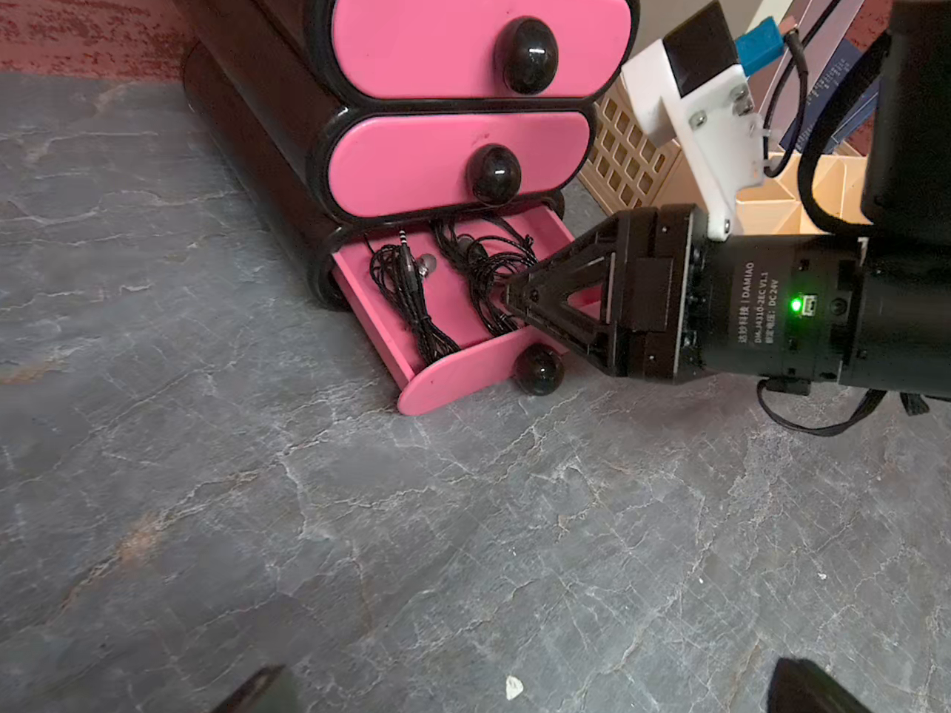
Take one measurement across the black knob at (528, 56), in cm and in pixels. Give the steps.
Actual span ≈ 2.9 cm
Edge pixels: (496, 56), (558, 56)
Span in pixels = 558 − 496 = 62 px
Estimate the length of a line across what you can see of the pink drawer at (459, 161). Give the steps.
Actual span ≈ 4.8 cm
Edge pixels: (458, 114), (461, 205)
Span in pixels = √((461 − 458)² + (205 − 114)²) = 91 px
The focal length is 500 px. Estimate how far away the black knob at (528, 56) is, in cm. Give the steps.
Distance from the camera = focal length × actual span / span in pixels = 500 × 2.9 / 62 = 23.4 cm
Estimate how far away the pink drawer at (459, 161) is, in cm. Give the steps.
Distance from the camera = focal length × actual span / span in pixels = 500 × 4.8 / 91 = 26.4 cm
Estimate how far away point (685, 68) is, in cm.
20.9
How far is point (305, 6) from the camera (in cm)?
18.7
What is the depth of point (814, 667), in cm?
8.8
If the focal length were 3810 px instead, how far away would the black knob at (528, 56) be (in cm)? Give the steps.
Distance from the camera = focal length × actual span / span in pixels = 3810 × 2.9 / 62 = 178.2 cm
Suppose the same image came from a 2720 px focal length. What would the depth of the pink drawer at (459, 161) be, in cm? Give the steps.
Distance from the camera = focal length × actual span / span in pixels = 2720 × 4.8 / 91 = 143.5 cm
